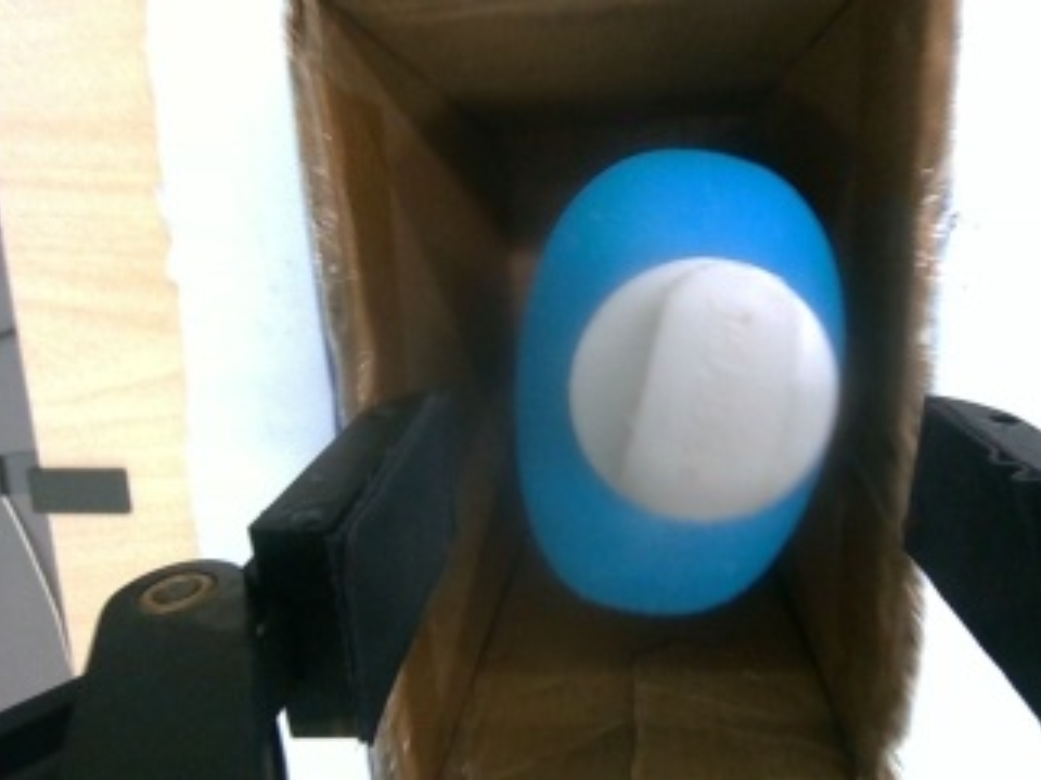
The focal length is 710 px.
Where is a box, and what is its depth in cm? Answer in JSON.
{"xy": [476, 102], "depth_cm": 19.2}
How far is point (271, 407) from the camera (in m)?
0.296
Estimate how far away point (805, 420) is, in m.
0.088
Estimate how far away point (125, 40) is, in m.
0.280
